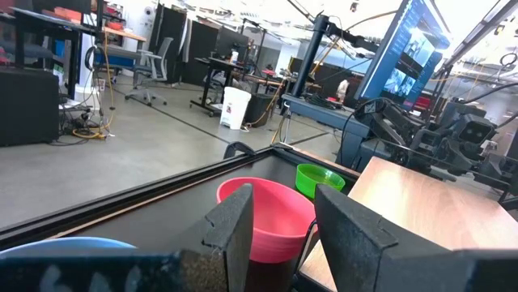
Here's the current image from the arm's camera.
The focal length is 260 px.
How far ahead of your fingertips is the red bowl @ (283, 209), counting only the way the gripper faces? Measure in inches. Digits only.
10.7
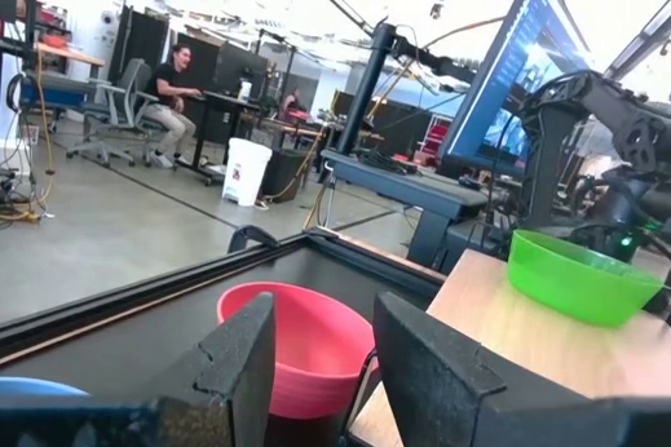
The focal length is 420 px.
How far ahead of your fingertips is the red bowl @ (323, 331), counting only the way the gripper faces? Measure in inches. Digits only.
10.7
